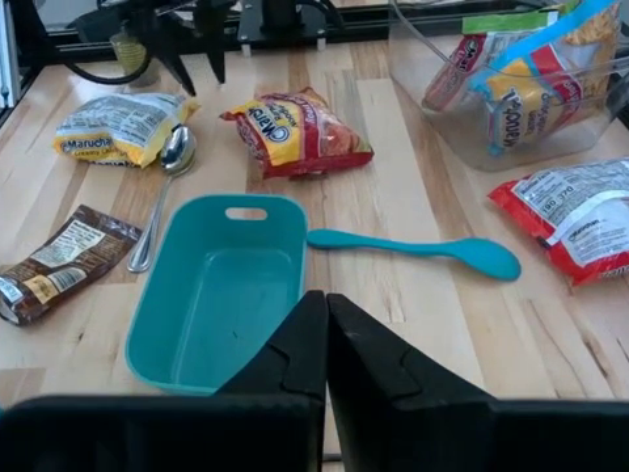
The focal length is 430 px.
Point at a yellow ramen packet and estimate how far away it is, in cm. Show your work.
Location: (113, 133)
Edge pixels: (126, 95), (126, 165)
Size in pixels = 165 - 95 = 70 px
Physical size ≈ 7.7 cm
Distance from the camera = focal length × physical size / size in pixels = 430 × 7.7 / 70 = 47.3 cm
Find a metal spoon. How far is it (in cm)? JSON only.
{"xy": [177, 151], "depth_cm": 44.6}
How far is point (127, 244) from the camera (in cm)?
38.9
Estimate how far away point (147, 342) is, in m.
0.28
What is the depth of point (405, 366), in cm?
6.6
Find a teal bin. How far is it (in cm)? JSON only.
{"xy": [224, 290], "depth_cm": 34.6}
